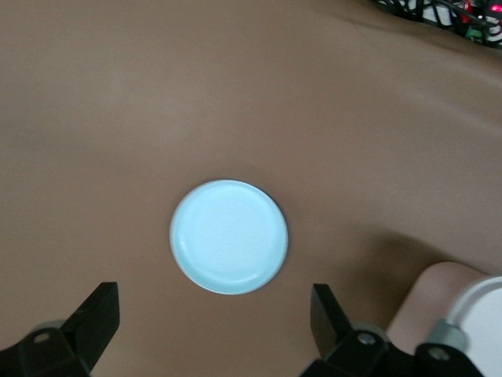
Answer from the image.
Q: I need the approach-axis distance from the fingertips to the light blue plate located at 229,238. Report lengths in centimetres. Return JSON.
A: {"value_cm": 36.7}
